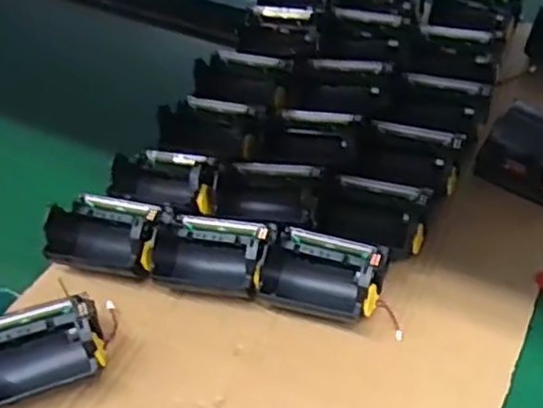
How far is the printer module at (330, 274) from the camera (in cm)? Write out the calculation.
Edge pixels: (262, 262), (380, 290)
True span ≈ 7.7 cm
Span in the image = √((380 − 262)² + (290 − 262)²) = 121 px
Focal length ≈ 670 px
Distance from the camera = focal length × true span ÷ span in the image = 670 × 7.7 ÷ 121 = 42.6 cm
